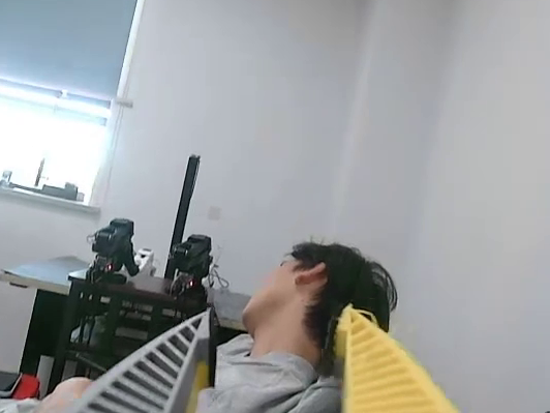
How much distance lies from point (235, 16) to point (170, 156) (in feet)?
2.454

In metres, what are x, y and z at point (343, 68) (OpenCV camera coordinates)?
(0.330, -0.662, 2.276)

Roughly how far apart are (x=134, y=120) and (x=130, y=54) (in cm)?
31.6

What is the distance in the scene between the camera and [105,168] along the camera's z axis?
216.5 cm

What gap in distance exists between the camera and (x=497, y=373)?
1.150m

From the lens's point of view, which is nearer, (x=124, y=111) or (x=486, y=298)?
(x=486, y=298)

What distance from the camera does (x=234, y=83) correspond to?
223.6 cm

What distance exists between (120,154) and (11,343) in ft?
3.251

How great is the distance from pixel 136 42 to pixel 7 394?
5.236 feet

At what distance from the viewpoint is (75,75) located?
2.191m

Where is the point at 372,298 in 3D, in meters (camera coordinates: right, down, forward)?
(0.157, 0.148, 0.776)

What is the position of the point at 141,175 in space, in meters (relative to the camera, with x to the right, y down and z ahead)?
(-0.635, -0.147, 2.190)

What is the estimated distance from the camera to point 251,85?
2.242 metres

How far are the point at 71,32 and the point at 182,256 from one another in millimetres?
1547

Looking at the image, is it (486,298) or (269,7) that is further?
(269,7)

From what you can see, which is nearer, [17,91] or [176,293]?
[176,293]

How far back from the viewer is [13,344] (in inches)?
82.65

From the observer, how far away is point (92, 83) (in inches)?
86.47

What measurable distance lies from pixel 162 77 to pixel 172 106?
146 millimetres

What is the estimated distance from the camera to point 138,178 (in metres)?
2.188

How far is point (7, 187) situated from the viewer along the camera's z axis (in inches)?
83.74
